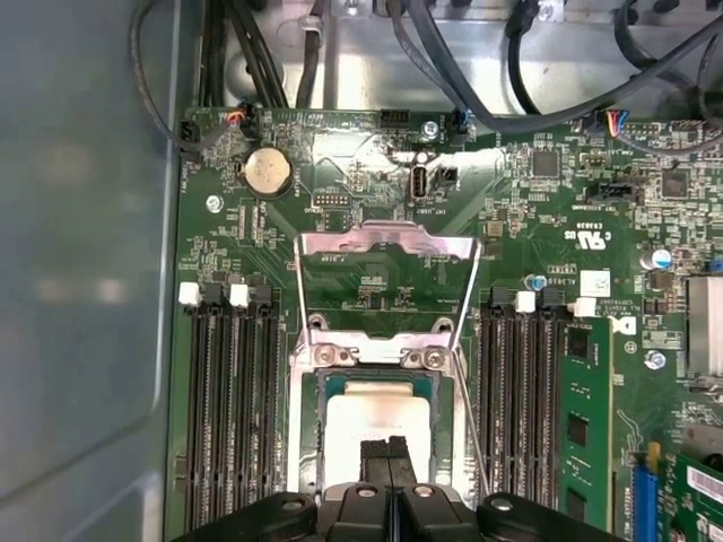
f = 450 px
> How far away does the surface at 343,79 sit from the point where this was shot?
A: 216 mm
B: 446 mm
A
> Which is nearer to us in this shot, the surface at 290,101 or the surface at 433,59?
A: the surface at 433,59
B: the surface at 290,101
A
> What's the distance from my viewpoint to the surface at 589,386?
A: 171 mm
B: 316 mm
A
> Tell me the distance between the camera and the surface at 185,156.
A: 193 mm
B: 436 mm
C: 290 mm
A
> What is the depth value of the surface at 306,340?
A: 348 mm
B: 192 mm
B
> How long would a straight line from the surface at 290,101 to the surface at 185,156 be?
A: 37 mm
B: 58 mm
B
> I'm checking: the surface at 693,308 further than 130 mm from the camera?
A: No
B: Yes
B
